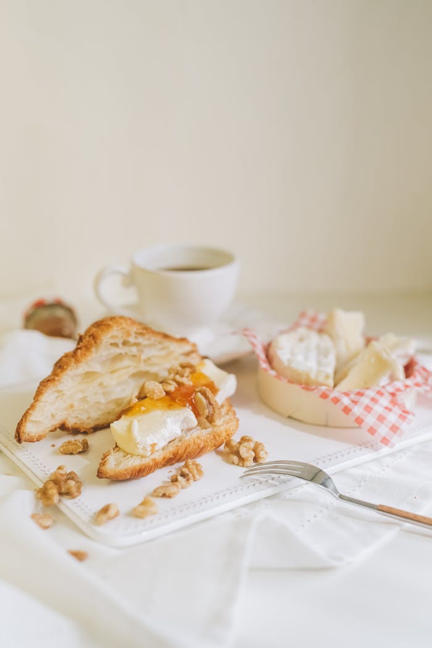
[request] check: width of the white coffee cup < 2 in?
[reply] no
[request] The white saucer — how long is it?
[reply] It's 5.2 in long.
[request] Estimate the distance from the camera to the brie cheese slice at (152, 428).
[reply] 26.2 in or so.
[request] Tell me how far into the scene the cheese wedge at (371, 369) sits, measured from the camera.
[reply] 29.3 in.
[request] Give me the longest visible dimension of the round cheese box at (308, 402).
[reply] Looks like 4.4 in.
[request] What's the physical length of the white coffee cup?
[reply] Around 4.9 in, longest side.
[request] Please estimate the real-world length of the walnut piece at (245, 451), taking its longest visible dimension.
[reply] Best guess, 1.2 in.
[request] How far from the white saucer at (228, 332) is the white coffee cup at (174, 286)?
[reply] They're about 2.5 in apart.
